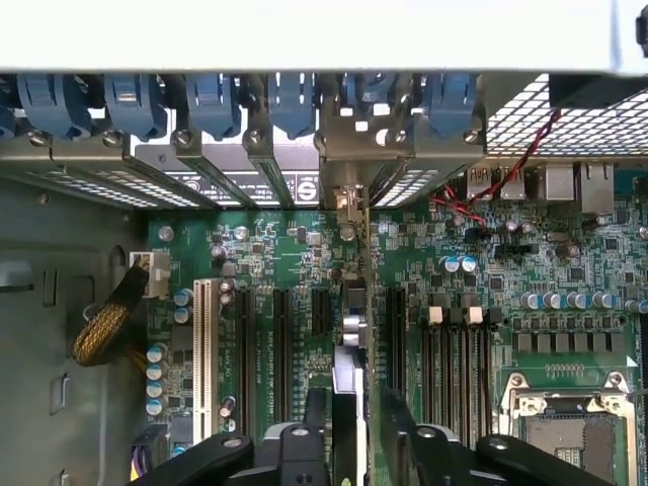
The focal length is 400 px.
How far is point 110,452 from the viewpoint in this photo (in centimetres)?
19.1

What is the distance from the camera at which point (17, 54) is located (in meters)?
0.069

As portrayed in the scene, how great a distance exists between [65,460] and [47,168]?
11.9 centimetres

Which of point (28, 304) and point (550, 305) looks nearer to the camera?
point (28, 304)

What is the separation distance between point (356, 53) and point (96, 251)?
16.3 cm

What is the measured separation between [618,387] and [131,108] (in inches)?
10.59

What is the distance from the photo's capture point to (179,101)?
0.106 m

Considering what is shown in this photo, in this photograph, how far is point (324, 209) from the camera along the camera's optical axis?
22.2 cm

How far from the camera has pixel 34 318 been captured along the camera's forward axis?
0.471 feet

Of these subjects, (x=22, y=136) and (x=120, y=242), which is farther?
(x=120, y=242)

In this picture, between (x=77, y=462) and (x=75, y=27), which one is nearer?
(x=75, y=27)

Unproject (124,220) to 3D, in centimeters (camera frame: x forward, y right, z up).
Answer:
(20.9, -10.5, 1.4)

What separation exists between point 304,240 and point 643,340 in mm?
198

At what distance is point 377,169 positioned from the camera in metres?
0.129

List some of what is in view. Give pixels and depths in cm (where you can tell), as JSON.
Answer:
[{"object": "gpu", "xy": [348, 375]}, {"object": "processor socket", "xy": [567, 429], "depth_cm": 21.6}, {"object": "green motherboard", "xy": [293, 252], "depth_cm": 22.2}]

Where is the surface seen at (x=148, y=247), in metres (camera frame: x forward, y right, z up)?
(0.221, -0.098, 0.000)

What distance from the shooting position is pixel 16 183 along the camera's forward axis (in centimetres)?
13.3

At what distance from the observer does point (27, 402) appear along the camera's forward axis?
5.50 inches
